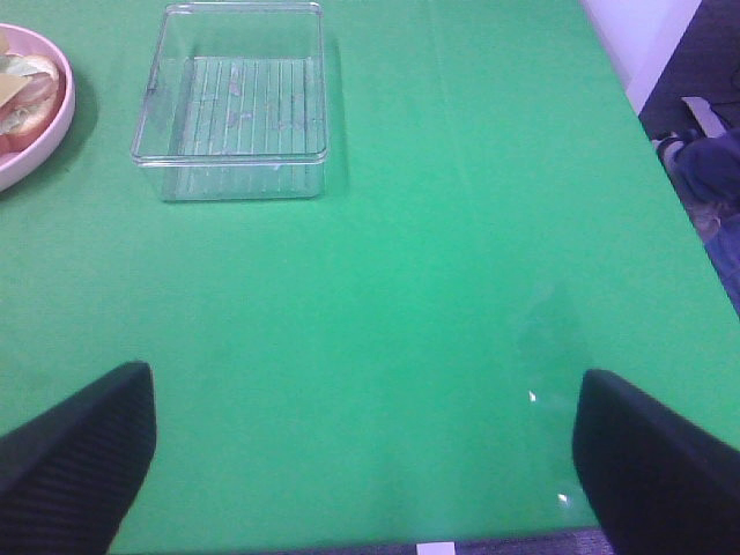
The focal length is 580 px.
[request] Would you say the surface at (317,197) sits under 22 cm away from the camera? True or false?
[reply] false
[request] Would you say the surface at (271,414) sits under 74 cm away from the camera? True or false?
[reply] true
[request] Would you say the surface at (701,312) sits under 90 cm away from the camera? True or false?
[reply] true
[request] Would you say the surface at (606,101) sits under 38 cm away from the camera? True or false?
[reply] false
[request] Would you say the surface at (334,449) sits under 76 cm away from the camera? True or false?
[reply] true
